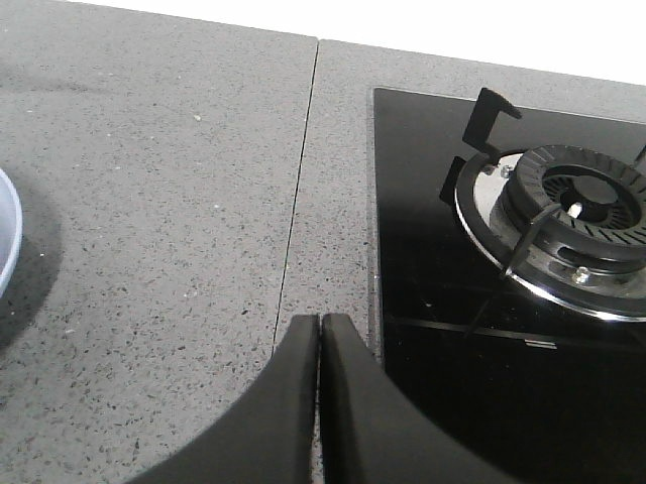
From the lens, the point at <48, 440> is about 0.22m away.
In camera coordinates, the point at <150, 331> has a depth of 0.27m.
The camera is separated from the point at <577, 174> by 0.37m.
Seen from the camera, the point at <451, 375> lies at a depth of 0.26m.
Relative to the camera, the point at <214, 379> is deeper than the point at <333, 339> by 0.15m.
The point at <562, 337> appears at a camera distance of 0.29m.
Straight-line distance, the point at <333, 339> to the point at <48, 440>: 0.18m.
